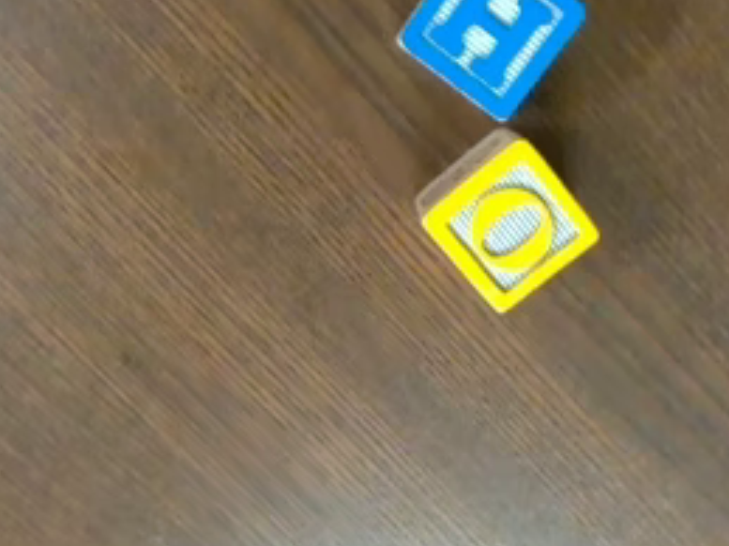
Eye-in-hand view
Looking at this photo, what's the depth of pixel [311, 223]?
roughly 24.4 cm
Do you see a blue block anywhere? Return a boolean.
true
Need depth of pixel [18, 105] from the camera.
roughly 23.7 cm
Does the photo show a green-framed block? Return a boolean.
false
